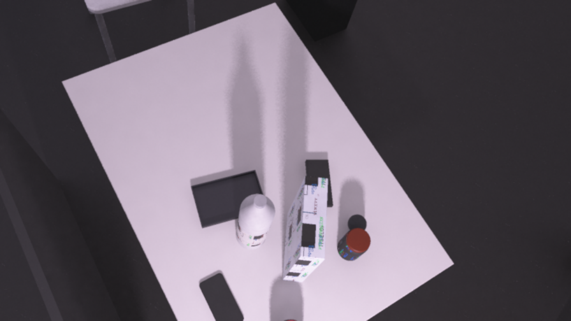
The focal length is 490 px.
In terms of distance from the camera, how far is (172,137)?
150.5 cm

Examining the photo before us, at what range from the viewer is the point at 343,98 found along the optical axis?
2.407 meters

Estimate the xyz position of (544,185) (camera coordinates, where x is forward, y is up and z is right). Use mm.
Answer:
(2365, -119, 1259)

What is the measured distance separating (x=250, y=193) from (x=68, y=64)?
1.338m

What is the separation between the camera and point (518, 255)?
2.200 m

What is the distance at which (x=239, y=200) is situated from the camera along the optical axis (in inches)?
57.08

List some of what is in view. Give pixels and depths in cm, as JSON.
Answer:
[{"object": "bottle", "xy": [254, 221], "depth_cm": 117.4}, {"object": "ball", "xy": [357, 222], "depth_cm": 141.7}, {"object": "box", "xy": [306, 230], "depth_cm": 112.0}, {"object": "tray", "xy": [224, 197], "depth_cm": 144.7}]

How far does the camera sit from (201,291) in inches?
52.57

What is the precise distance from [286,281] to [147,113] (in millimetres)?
671

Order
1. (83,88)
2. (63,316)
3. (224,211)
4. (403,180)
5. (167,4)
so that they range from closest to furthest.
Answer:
(63,316) → (224,211) → (83,88) → (403,180) → (167,4)

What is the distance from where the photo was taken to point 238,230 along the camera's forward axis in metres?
1.319

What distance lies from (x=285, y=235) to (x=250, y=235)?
196 mm

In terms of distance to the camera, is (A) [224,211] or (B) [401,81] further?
(B) [401,81]

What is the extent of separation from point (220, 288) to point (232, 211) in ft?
0.745

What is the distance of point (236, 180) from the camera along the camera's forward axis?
4.837ft

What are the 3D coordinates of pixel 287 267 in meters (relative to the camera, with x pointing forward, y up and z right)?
(1.294, -0.286, 0.006)

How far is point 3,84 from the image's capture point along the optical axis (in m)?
2.191
